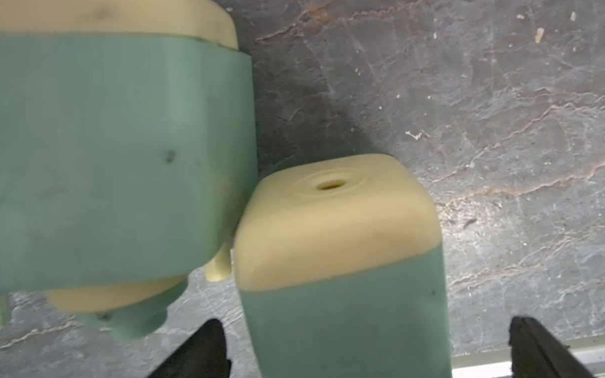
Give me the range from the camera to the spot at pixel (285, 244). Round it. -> 8cm
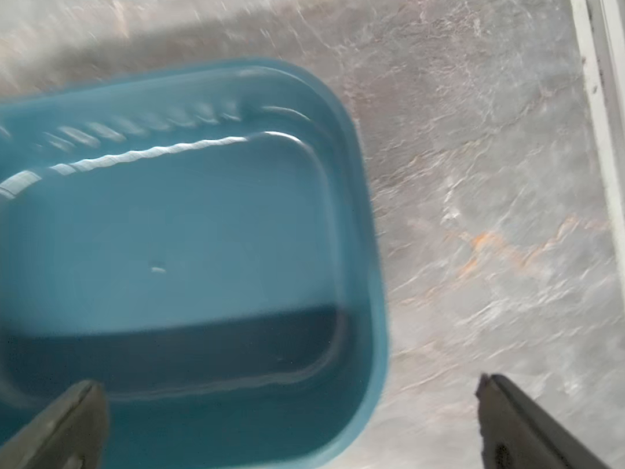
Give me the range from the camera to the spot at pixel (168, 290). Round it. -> 23cm
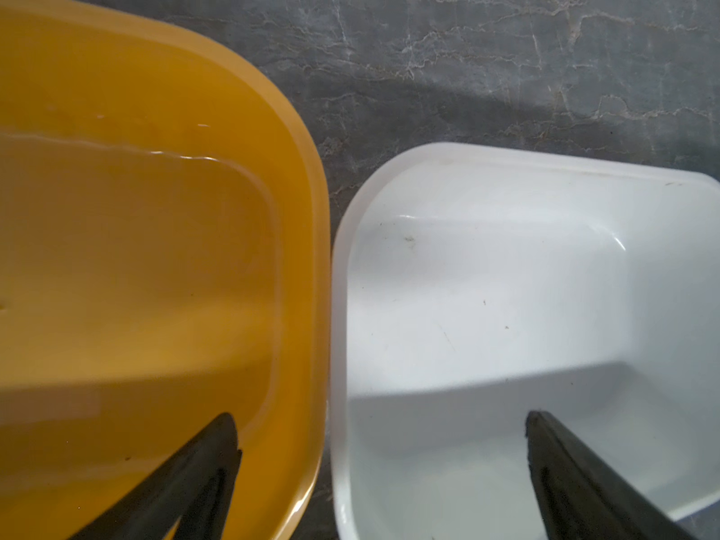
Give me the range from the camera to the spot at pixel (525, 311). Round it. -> 19cm
